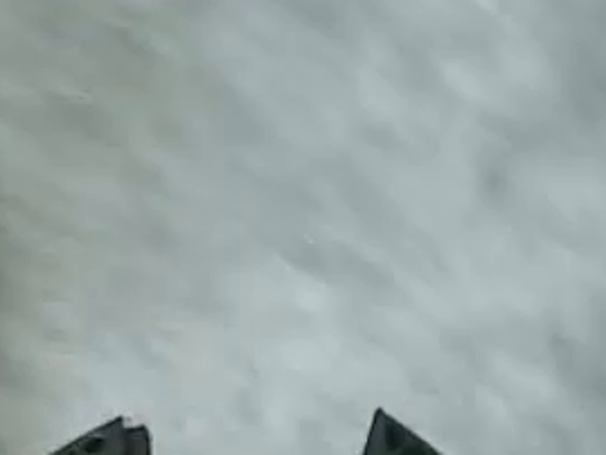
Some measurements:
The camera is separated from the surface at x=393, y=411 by 9 in.
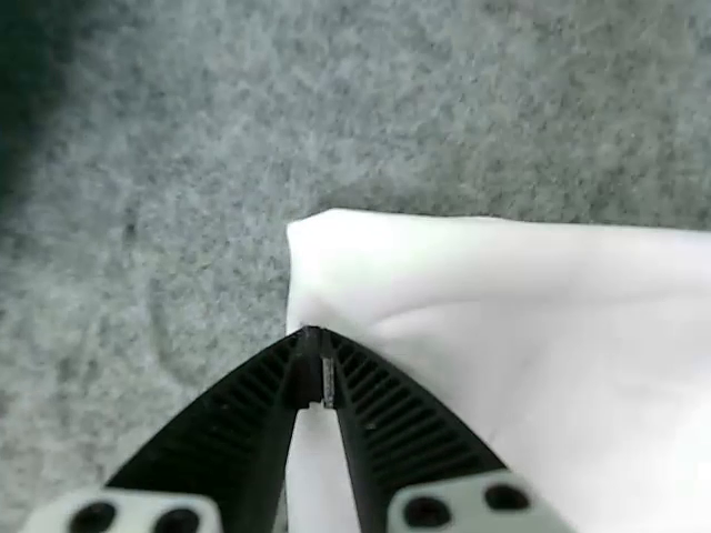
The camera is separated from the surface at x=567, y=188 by 5 in.
